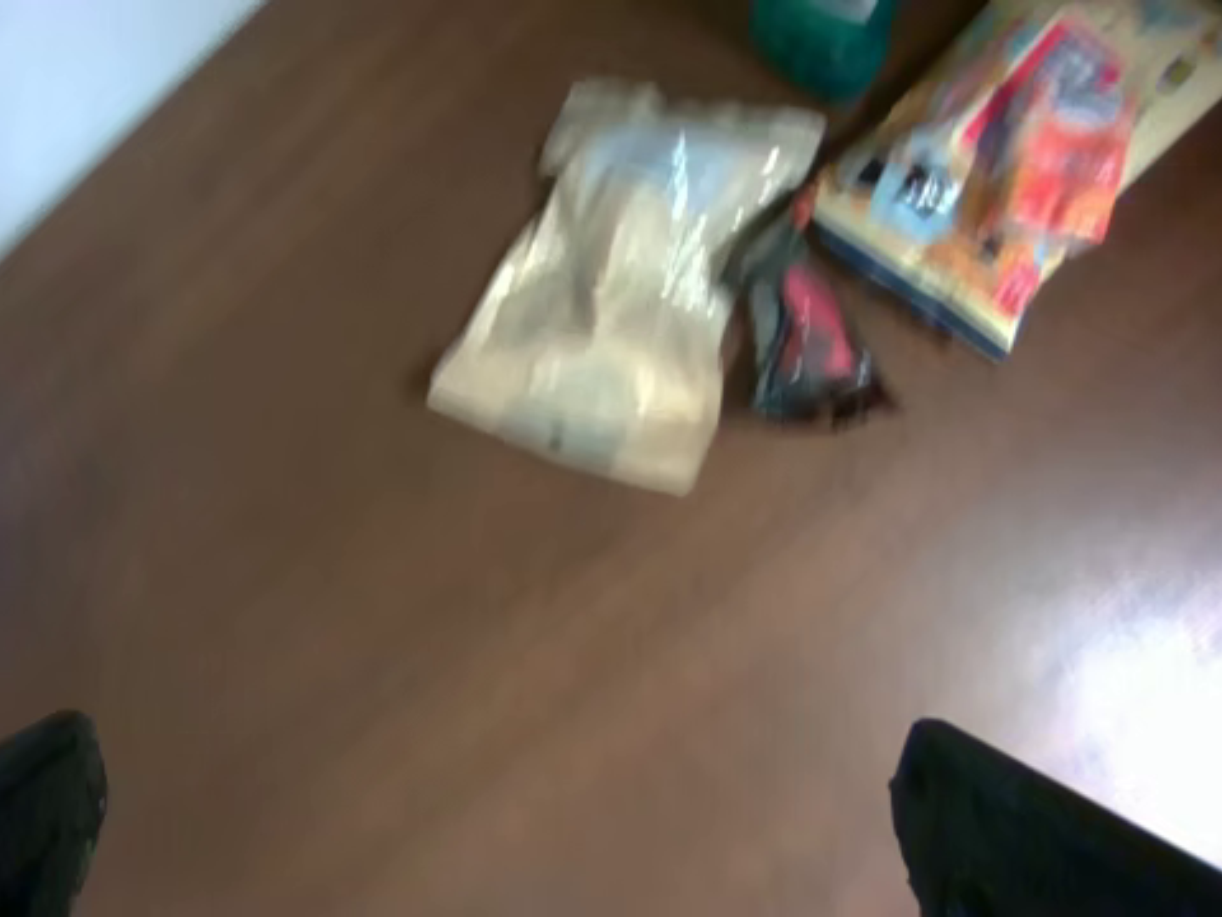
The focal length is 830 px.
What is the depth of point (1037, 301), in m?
0.448
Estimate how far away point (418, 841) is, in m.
0.472
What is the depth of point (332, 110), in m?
0.542
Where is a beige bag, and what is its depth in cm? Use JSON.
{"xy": [581, 370], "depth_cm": 45.4}
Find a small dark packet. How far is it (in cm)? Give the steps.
Position in the image: (818, 383)
Endpoints: (754, 241), (830, 422)
Apparent size = √((830 - 754)² + (422 - 241)²) = 196 px
Actual size ≈ 10.9 cm
Distance from the camera = focal length × actual size / apparent size = 830 × 10.9 / 196 = 46.2 cm
